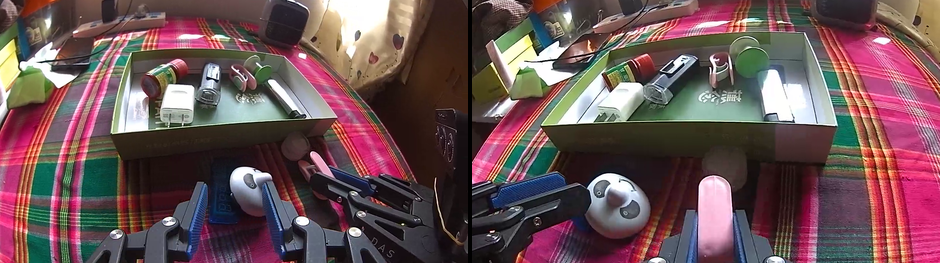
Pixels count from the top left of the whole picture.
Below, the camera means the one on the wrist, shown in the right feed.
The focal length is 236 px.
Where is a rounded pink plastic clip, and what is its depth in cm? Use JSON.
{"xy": [714, 219], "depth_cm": 11.0}
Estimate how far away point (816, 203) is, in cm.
13.3
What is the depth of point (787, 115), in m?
0.17
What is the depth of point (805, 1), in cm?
41.8
